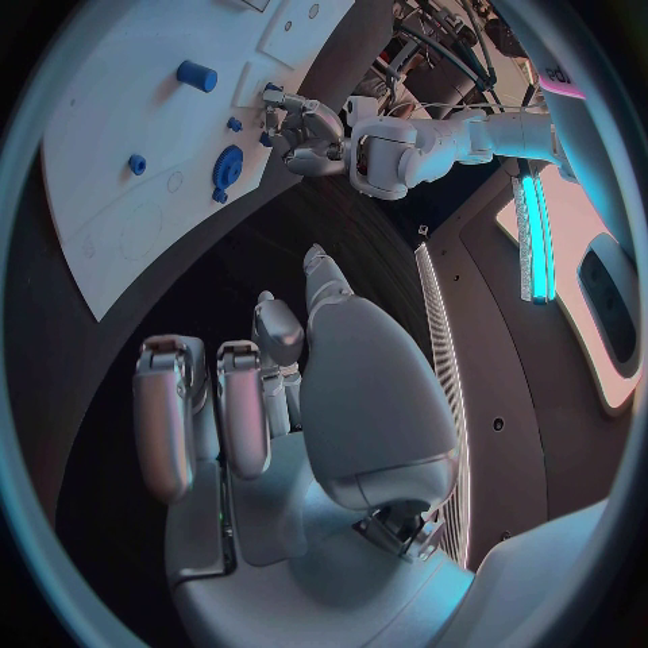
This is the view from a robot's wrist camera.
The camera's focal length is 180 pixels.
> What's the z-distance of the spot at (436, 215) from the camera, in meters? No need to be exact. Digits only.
2.25
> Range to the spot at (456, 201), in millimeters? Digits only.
2000
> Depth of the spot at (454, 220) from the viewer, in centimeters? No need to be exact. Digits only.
204
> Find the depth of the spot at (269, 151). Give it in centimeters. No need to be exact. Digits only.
32
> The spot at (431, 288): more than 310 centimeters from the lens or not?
No.
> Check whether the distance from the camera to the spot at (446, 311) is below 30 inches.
No.
